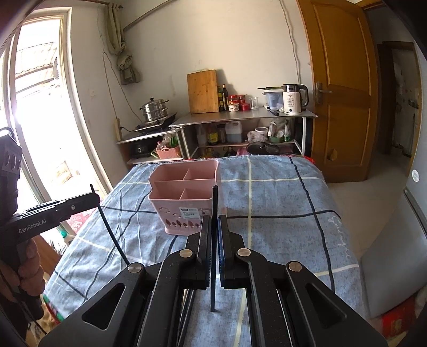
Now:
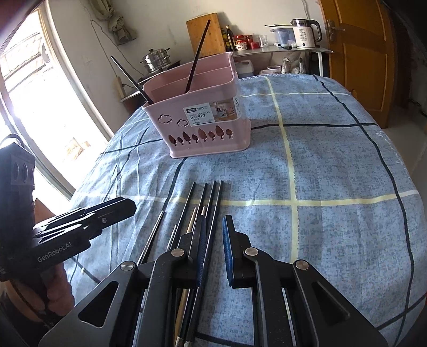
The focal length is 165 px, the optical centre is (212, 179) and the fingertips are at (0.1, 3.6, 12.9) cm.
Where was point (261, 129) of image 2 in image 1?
[234, 219]
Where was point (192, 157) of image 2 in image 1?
[181, 236]
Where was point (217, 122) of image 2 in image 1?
[201, 219]
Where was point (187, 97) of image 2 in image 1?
[182, 202]
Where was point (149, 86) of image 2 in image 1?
[153, 177]
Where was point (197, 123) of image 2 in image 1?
[188, 217]
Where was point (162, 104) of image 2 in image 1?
[163, 201]
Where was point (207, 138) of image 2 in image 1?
[194, 226]
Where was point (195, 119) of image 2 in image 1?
[187, 215]
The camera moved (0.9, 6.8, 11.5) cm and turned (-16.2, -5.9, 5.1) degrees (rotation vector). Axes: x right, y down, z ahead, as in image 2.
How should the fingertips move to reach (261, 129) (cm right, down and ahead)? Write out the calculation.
In image 1: (234, 219)
Lens distortion: too large to triangulate
Depth ~ 26.9 cm
Right of the camera ~ 8.6 cm
Down from the camera ~ -8.7 cm
Offset = (right, down, depth) - fingertips = (8.6, -8.7, 26.9) - (0.1, 3.6, 12.9) = (8.5, -12.3, 14.0) cm
If I closed now, would that point be between the fingertips? no
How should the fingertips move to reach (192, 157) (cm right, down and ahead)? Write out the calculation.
In image 1: (181, 236)
Lens distortion: too large to triangulate
Depth ~ 27.7 cm
Right of the camera = (x - centre x) * depth / focal length = (192 - 212) * 27.7 / 165 = -3.4 cm
Down from the camera = (y - centre y) * depth / focal length = (157 - 179) * 27.7 / 165 = -3.7 cm
Offset = (right, down, depth) - fingertips = (-3.4, -3.7, 27.7) - (0.1, 3.6, 12.9) = (-3.5, -7.3, 14.8) cm
If I closed now, would that point be between the fingertips? no
